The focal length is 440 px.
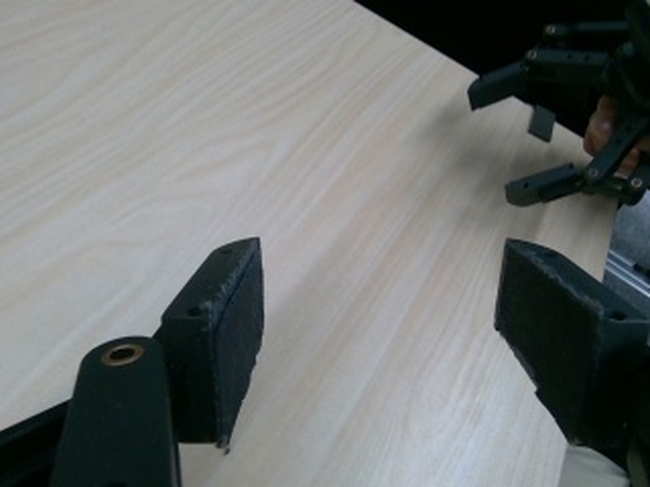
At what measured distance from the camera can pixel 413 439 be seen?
20.7 cm

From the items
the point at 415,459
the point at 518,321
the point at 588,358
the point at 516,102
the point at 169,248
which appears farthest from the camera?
the point at 516,102

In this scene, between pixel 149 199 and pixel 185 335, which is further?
pixel 149 199

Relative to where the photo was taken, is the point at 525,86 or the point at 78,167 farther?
the point at 525,86

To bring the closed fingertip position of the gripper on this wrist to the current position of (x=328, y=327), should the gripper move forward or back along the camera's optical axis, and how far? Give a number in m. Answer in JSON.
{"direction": "forward", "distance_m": 0.116}

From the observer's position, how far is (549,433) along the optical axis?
226mm

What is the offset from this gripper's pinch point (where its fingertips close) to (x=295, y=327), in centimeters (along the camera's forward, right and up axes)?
(11.2, -3.0, -3.6)

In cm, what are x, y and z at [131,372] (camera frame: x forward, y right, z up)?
(6.4, -2.8, -1.8)

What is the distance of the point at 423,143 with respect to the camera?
1.098ft

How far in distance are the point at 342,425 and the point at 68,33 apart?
0.31m

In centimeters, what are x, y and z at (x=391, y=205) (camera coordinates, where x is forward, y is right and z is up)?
(28.9, 4.4, 2.5)

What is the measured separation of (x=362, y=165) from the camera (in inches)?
11.93

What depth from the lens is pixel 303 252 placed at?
251mm

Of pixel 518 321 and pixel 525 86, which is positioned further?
pixel 525 86

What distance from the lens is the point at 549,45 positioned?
11.52 inches

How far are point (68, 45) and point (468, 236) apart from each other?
295 millimetres

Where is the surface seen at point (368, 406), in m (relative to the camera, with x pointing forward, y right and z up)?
(0.210, 0.021, -0.078)

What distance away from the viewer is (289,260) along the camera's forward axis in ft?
0.81

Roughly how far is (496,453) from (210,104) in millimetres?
270

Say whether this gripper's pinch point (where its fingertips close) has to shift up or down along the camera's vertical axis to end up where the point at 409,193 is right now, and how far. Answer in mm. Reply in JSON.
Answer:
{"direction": "up", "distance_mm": 40}

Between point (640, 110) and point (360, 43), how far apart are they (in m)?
0.23

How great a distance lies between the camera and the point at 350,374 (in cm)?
21.7

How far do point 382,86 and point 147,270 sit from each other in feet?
0.80

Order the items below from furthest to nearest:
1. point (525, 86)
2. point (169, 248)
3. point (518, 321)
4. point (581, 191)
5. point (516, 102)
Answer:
point (516, 102) > point (525, 86) > point (581, 191) > point (169, 248) > point (518, 321)

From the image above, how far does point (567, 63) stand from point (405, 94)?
12.6cm

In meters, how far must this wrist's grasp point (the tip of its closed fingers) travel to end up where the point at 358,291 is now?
0.14

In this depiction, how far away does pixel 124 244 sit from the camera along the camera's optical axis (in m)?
0.23
